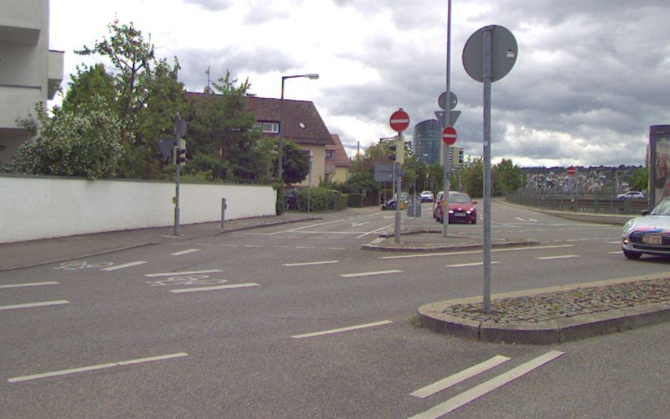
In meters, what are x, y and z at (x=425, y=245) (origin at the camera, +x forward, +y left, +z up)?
(15.95, -2.14, -0.84)

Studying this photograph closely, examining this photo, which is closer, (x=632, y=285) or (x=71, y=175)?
(x=632, y=285)

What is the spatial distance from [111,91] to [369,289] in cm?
1783

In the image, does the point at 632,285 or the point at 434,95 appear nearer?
the point at 632,285

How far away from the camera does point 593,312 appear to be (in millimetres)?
7119

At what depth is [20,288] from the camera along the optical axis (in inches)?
338

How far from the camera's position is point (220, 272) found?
34.9 ft

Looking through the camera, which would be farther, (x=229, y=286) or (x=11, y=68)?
(x=11, y=68)

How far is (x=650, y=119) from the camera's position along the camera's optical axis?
36.3 metres

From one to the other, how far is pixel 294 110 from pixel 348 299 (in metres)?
61.2

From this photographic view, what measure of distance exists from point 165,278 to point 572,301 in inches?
222

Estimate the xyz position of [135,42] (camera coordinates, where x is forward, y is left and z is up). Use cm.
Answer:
(1954, 639, 515)

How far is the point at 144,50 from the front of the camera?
19465 millimetres

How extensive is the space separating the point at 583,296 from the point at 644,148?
32371 millimetres

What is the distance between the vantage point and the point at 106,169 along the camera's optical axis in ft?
60.0

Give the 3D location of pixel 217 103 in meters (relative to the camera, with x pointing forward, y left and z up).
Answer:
(34.69, 6.57, 5.67)

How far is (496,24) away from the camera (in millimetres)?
6981

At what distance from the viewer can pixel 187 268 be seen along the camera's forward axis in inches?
440

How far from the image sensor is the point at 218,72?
34.3 meters

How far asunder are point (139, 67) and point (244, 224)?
7.01 metres

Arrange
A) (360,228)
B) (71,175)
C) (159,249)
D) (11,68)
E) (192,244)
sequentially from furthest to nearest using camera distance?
(360,228), (11,68), (71,175), (192,244), (159,249)

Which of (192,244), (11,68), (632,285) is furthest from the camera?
(11,68)

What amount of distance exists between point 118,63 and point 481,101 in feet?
53.1
